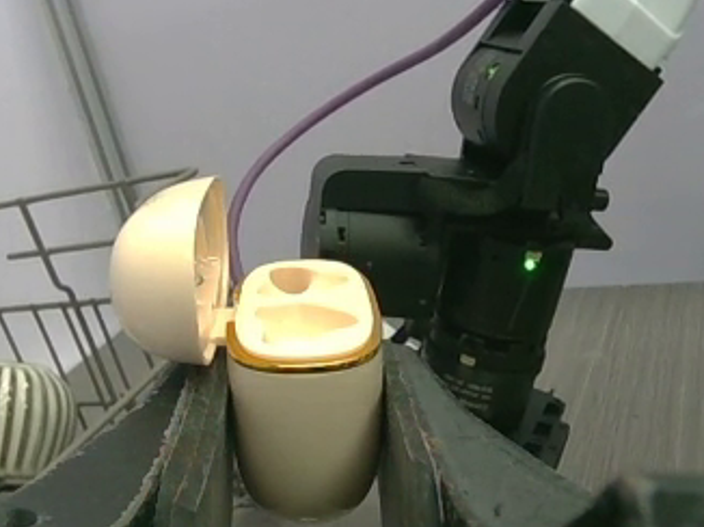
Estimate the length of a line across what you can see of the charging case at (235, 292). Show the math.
Physical size: about 5.2 cm
Opposite edges: (159, 193), (375, 474)
Size in pixels = sqrt((375 - 159)^2 + (474 - 193)^2) = 354 px
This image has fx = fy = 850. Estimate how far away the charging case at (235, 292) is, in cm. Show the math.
Distance = focal length * physical size / size in pixels = 850 * 5.2 / 354 = 12.5 cm
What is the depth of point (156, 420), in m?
0.103
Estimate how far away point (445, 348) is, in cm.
39.0
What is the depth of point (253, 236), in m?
0.965
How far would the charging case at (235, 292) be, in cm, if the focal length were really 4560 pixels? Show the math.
Distance = focal length * physical size / size in pixels = 4560 * 5.2 / 354 = 67.0 cm
